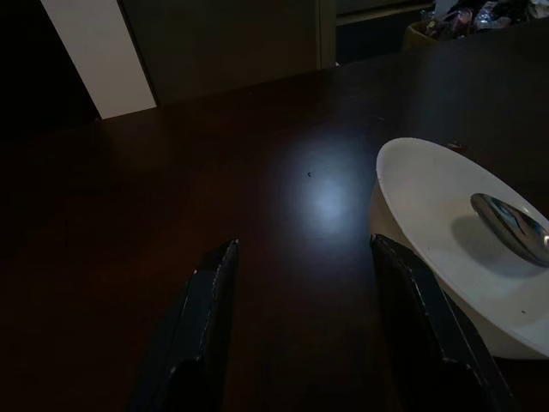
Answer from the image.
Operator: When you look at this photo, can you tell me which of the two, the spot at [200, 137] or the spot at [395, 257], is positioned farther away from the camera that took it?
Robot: The spot at [200, 137].
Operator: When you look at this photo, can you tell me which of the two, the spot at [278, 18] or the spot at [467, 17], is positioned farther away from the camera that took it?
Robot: The spot at [467, 17].
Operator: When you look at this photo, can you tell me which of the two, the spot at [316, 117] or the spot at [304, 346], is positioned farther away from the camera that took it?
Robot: The spot at [316, 117].
